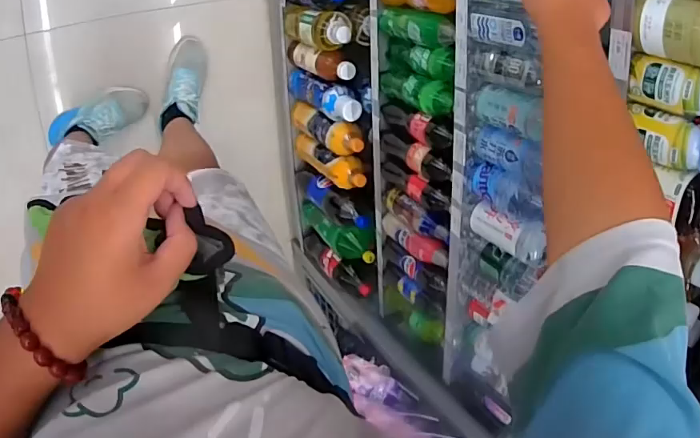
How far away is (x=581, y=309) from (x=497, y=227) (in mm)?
480

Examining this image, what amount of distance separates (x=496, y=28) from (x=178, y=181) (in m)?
0.492

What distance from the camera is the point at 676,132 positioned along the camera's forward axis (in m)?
0.420

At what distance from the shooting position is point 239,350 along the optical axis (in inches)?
13.58

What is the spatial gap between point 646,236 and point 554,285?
71 mm

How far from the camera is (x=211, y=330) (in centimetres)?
34.8

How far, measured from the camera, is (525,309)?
33.7cm

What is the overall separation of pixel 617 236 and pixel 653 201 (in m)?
0.047

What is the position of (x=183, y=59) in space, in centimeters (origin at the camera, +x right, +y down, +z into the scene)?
(-44.4, -39.7, 118.5)

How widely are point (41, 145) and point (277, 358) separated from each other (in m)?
1.095

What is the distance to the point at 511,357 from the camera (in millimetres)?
348

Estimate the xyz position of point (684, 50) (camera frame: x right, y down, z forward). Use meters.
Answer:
(0.324, -0.150, 0.374)

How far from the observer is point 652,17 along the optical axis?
389 mm

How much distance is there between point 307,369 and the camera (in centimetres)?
38.2

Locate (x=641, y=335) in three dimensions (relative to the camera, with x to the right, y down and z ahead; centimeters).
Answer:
(16.3, 7.5, 24.2)

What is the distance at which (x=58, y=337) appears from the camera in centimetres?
25.5

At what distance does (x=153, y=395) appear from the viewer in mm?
277
